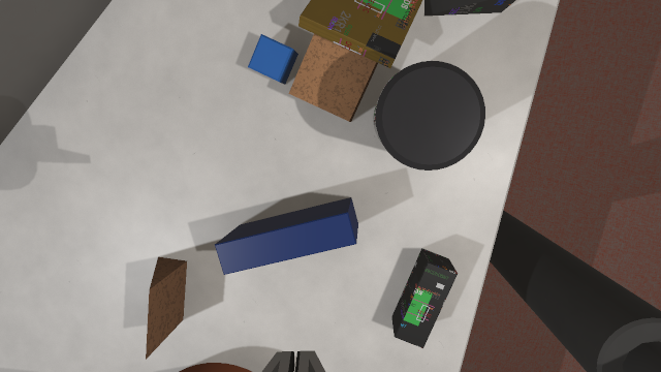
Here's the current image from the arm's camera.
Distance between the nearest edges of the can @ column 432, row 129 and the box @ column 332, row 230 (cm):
5.5
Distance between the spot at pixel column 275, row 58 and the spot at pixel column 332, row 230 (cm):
14.9
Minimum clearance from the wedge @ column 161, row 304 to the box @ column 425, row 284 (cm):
20.4
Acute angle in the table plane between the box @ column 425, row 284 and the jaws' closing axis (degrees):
68
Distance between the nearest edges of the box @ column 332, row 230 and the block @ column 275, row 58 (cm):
11.3
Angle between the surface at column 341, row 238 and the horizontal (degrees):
0
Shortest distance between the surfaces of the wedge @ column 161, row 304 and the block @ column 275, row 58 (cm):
19.4
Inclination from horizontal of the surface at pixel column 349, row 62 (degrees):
0
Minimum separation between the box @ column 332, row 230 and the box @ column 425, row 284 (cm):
6.2
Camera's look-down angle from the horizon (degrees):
80
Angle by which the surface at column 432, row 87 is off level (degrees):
0
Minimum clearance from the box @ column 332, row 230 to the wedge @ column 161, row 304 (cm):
6.2
